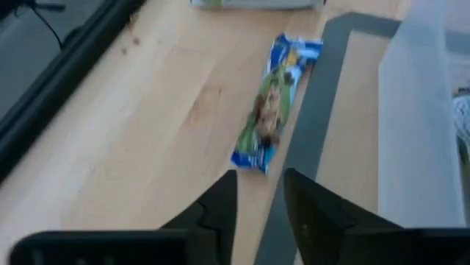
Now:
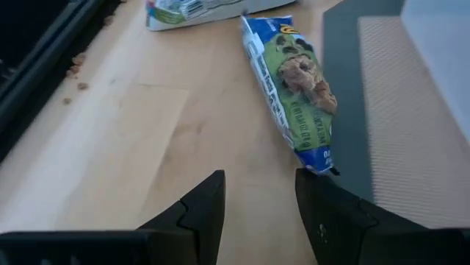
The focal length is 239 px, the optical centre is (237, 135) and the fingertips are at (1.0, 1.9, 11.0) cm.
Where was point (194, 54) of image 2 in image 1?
[223, 33]
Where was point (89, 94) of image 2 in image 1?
[140, 49]
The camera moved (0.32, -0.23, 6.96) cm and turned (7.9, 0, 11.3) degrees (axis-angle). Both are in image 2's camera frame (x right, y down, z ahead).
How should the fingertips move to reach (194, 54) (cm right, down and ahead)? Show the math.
Match in image 1: (223, 33)
Lens distortion: small
Without the rotation = (223, 33) rotated by (-7.9, 0, -11.3) degrees = (208, 74)
Shift in y = 74 − 54 = 20 px
Pixels from centre = 74 − 135 = -61 px
Depth = (focal length × move down − pixels from centre × move ahead) / shift = (239 × (-0.23) − (-61) × 6.96) / 20 = (-54.97 − (-424.56)) / 20 = 369.59 / 20 = 18.5 cm
Right of the camera = (x − centre x) × depth / focal length = (194 − 237) × 18.5 / 239 = -3.3 cm
Down from the camera = (y − centre y) × depth / focal length = (54 − 135) × 18.5 / 239 = -6.3 cm
Offset = (right, down, depth) − fingertips = (-3.3, -6.3, 18.5) − (1.0, 1.9, 11.0) = (-4.3, -8.2, 7.5) cm
Between the fingers? no
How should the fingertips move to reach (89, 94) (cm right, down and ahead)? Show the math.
Match in image 1: (140, 49)
Lens distortion: small
Without the rotation = (140, 49) rotated by (-7.9, 0, -11.3) degrees = (132, 104)
Shift in x = 132 − 89 = 43 px
Pixels from centre = 132 − 237 = -105 px
Depth = (focal length × move right − pixels from centre × move ahead) / shift = (239 × 0.32 − (-105) × 6.96) / 43 = (76.48 − (-730.8)) / 43 = 807.28 / 43 = 18.8 cm
Right of the camera ≈ -11.8 cm
Down from the camera ≈ -3.2 cm
Offset = (right, down, depth) − fingertips = (-11.8, -3.2, 18.8) − (1.0, 1.9, 11.0) = (-12.8, -5.1, 7.8) cm
Between the fingers? no
